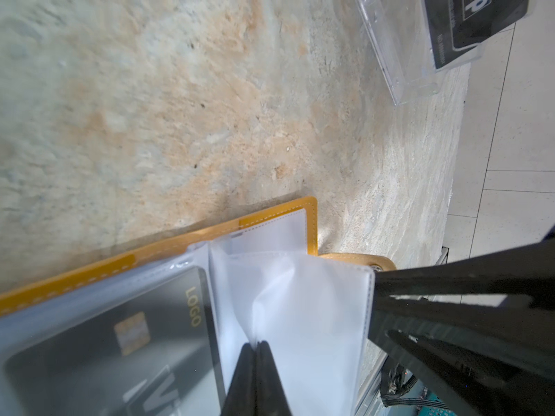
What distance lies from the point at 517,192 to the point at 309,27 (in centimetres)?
59.5

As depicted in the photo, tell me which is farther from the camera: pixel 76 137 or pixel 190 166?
pixel 190 166

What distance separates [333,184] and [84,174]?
0.449 feet

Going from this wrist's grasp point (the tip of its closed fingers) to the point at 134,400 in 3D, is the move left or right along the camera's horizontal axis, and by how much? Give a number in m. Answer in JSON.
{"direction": "left", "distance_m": 0.038}

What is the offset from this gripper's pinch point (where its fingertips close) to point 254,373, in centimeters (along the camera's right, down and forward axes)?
(0.1, -0.4, -2.0)

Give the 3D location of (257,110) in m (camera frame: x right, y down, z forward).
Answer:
(-0.009, -0.040, 0.104)

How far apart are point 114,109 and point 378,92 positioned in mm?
191

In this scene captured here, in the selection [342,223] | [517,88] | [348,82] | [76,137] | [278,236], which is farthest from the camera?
[517,88]

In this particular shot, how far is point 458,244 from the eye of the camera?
579 millimetres

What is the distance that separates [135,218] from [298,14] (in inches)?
4.50

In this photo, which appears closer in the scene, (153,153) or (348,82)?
(153,153)

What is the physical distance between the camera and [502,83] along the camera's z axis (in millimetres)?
482

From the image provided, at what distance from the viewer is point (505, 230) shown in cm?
52.6

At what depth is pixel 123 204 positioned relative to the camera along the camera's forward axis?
0.222 feet

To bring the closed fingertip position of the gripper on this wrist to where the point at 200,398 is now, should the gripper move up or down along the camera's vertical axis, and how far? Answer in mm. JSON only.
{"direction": "down", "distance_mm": 18}

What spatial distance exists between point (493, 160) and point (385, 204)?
0.425 meters

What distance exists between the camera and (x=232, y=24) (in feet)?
0.293

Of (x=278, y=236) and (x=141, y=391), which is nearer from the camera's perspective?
(x=141, y=391)

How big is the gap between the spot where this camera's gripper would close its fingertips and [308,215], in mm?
75

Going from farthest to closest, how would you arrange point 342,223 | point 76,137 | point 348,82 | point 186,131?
point 342,223, point 348,82, point 186,131, point 76,137

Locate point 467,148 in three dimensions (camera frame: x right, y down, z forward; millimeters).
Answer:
(390, -113, 525)

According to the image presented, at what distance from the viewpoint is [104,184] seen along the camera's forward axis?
63 mm

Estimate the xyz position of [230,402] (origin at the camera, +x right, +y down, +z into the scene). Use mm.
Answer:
(-13, 50, 61)

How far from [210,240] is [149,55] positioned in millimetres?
60

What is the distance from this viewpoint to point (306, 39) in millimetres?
123

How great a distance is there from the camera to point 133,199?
0.070 meters

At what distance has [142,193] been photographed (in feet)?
0.234
